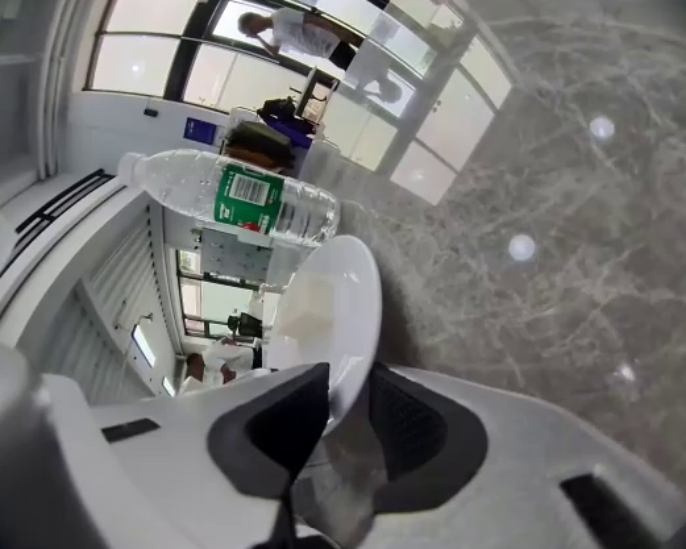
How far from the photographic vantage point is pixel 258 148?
2183 mm

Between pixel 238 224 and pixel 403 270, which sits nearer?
pixel 403 270

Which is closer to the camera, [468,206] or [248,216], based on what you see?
[468,206]

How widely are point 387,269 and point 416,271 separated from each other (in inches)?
0.99

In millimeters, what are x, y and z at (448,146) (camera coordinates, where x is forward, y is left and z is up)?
(95, -61, 74)

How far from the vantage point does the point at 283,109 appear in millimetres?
2084

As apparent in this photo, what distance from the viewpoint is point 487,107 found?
7.1 cm

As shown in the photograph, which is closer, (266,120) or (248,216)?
(248,216)

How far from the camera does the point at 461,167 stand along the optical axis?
0.283ft

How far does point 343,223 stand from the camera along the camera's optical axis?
0.656 feet

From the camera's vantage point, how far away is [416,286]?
0.337 feet

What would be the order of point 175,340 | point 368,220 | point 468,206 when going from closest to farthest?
1. point 468,206
2. point 368,220
3. point 175,340

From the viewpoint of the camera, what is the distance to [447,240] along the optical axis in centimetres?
9.0

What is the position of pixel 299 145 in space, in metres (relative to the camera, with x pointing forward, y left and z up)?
(2.360, 0.587, 1.728)

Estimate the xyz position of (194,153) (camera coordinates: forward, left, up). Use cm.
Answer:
(13.7, 13.3, 10.7)

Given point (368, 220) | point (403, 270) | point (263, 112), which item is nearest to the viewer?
point (403, 270)

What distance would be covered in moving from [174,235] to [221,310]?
197.9cm

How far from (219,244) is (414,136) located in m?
3.505

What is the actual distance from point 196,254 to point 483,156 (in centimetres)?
451.5

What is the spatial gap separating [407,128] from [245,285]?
13.888 feet

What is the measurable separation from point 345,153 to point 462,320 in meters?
0.246

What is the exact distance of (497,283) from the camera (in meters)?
0.066

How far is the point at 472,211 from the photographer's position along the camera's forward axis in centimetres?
7.9
